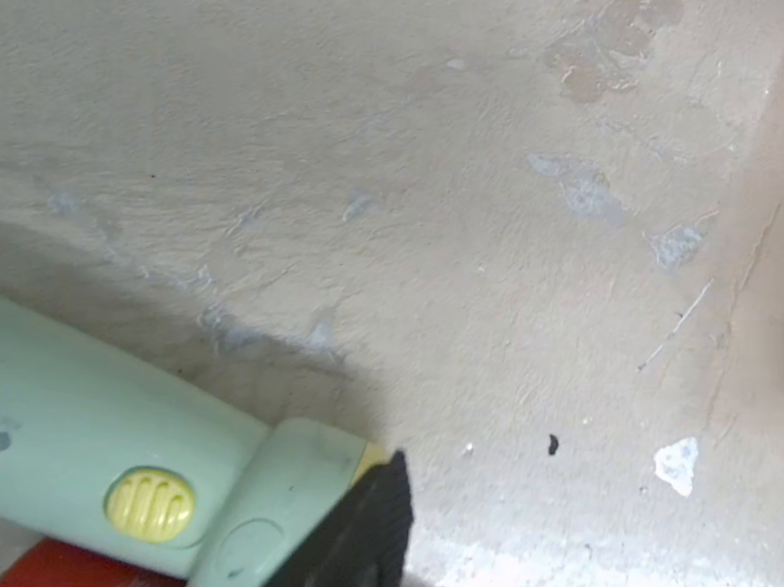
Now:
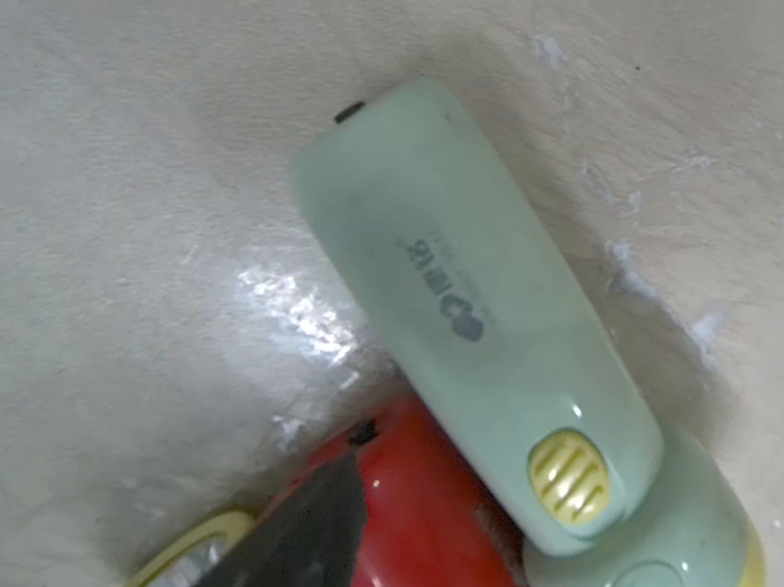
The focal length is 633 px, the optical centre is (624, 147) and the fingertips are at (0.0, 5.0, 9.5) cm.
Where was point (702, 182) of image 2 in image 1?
[257, 229]
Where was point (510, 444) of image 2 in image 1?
[83, 510]
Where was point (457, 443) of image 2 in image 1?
[60, 538]
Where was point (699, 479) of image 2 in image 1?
[291, 444]
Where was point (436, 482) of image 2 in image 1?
[75, 582]
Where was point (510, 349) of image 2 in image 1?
[45, 439]
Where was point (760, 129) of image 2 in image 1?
[285, 165]
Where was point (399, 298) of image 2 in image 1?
out of view
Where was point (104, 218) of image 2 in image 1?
out of view
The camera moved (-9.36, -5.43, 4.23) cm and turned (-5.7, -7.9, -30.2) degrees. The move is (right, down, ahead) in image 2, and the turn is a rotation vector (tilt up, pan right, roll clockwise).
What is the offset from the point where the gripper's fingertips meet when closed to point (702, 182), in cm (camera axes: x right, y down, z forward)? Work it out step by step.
Match in image 1: (257, 229)
Lens distortion: small
Corrected for the turn = (257, 229) rotated by (5.7, 7.9, 30.2) degrees = (384, 3)
Shift in x = 384 - 702 = -318 px
Pixels from centre = 384 - 624 = -240 px
Depth = (focal length × move right - pixels from centre × move ahead) / shift = (633 × (-9.36) - (-240) × 4.23) / (-318) = (-5924.88 - (-1015.2)) / (-318) = -4909.68 / (-318) = 15.4 cm
Right of the camera = (x - centre x) × depth / focal length = (702 - 624) × 15.4 / 633 = 1.9 cm
Down from the camera = (y - centre y) × depth / focal length = (182 - 147) × 15.4 / 633 = 0.9 cm
From the fingertips = (right, down, depth) - fingertips = (1.9, 0.9, 15.4) - (0.0, 5.0, 9.5) = (1.9, -4.1, 5.9) cm
Is that point where the fingertips would close? no
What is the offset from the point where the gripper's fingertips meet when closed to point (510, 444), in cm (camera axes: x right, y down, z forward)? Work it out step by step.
Match in image 1: (83, 510)
Lens distortion: small
Corrected for the turn = (83, 510) rotated by (5.7, 7.9, 30.2) degrees = (152, 147)
Shift in x = 152 - 510 = -358 px
Pixels from centre = 152 - 624 = -472 px
Depth = (focal length × move right - pixels from centre × move ahead) / shift = (633 × (-9.36) - (-472) × 4.23) / (-358) = (-5924.88 - (-1996.56)) / (-358) = -3928.32 / (-358) = 11.0 cm
Right of the camera ≈ -1.9 cm
Down from the camera ≈ 4.8 cm
From the fingertips = (right, down, depth) - fingertips = (-1.9, 4.8, 11.0) - (0.0, 5.0, 9.5) = (-1.9, -0.2, 1.5) cm
Is that point where the fingertips would close? maybe
